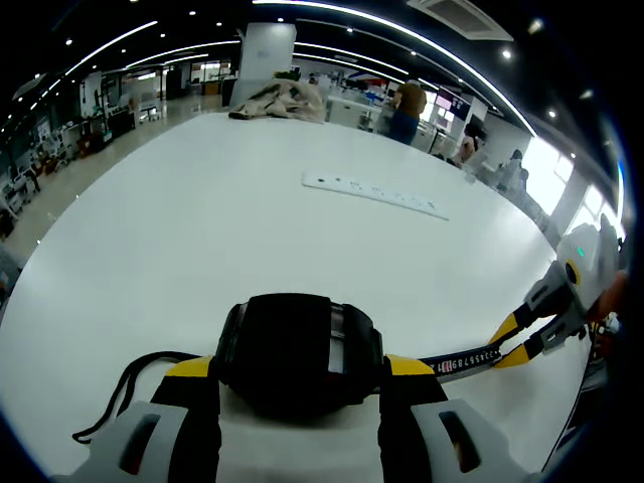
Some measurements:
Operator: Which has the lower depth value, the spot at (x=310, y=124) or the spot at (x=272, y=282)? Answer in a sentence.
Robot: The nearer to the camera, of the spot at (x=310, y=124) and the spot at (x=272, y=282), is the spot at (x=272, y=282).
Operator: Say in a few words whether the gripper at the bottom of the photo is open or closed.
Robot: Partly open, gripping an object
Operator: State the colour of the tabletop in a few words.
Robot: White
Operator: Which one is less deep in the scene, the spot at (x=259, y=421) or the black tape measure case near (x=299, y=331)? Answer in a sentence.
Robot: Depth-wise, of the spot at (x=259, y=421) and the black tape measure case near (x=299, y=331), the nearer is the black tape measure case near (x=299, y=331).
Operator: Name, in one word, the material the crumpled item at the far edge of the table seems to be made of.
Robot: Fabric
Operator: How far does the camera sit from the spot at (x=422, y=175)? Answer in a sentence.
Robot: The distance from the camera to the spot at (x=422, y=175) is 514 millimetres.
